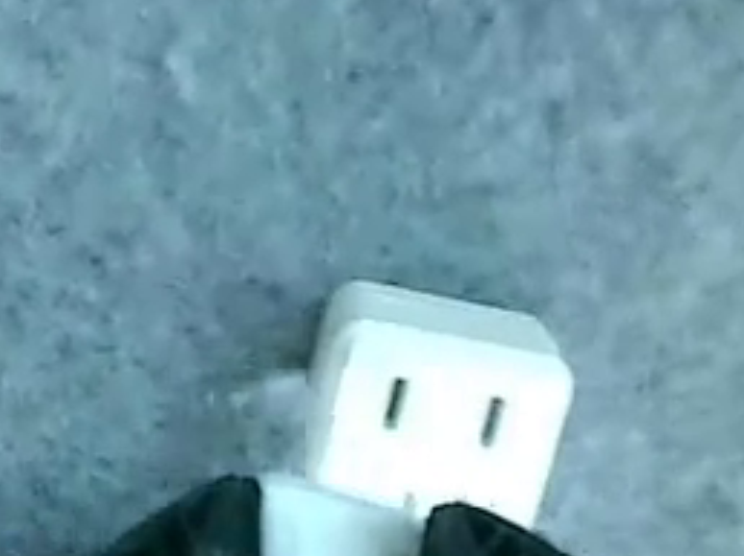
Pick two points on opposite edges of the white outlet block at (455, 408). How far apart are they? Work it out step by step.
Real size ≈ 3.1 cm
Opposite edges: (310, 377), (561, 432)
Apparent size = sqrt((561 - 310)^2 + (432 - 377)^2) = 257 px
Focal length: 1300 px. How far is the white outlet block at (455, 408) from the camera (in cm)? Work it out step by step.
Depth = focal length * real size / apparent size = 1300 * 3.1 / 257 = 15.7 cm
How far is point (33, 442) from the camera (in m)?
0.167
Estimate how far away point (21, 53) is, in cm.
15.8
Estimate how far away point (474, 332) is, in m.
0.156
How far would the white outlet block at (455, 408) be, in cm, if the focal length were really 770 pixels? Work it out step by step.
Depth = focal length * real size / apparent size = 770 * 3.1 / 257 = 9.3 cm
